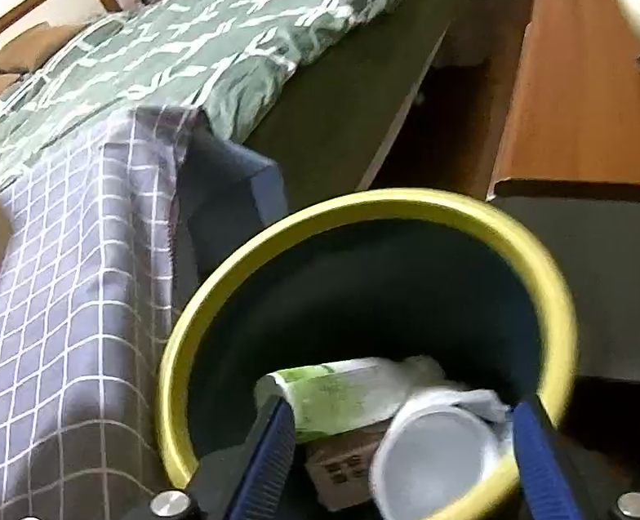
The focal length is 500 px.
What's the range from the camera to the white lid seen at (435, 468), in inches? 12.8in
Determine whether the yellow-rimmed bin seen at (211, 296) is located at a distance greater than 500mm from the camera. Nope
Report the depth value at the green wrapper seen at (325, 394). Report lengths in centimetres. 32.9cm
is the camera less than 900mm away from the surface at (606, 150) Yep
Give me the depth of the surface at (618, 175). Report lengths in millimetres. 428mm
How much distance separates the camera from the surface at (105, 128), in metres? 0.438m
